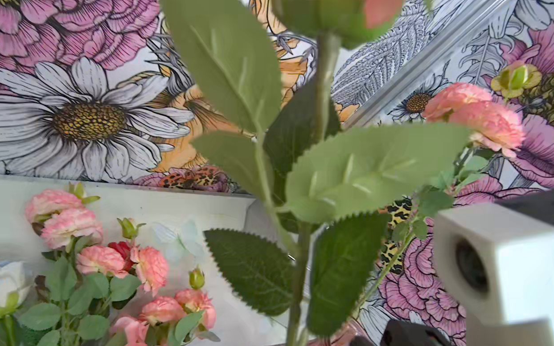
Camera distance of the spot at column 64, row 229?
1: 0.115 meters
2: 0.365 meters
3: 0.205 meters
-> 2
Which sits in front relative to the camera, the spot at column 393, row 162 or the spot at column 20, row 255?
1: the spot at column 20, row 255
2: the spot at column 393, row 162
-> 2
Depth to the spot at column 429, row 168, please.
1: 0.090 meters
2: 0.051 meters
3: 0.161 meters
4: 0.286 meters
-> 1
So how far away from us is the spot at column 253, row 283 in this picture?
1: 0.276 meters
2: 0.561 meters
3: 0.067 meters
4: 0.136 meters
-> 4
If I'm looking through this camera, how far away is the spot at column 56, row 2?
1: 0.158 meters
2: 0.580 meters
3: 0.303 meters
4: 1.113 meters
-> 3
